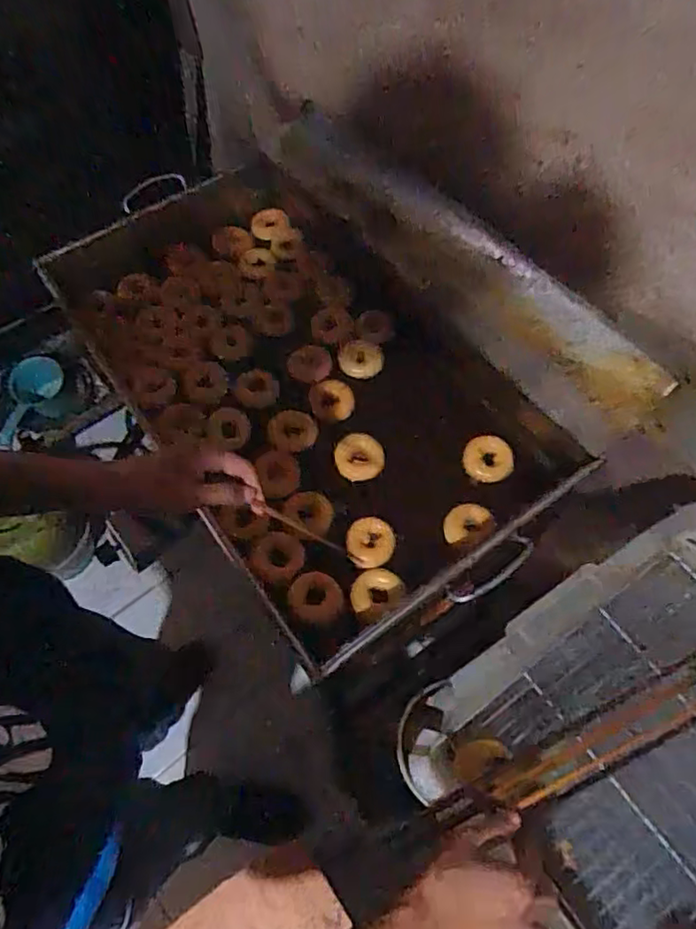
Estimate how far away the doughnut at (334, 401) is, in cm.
96.4
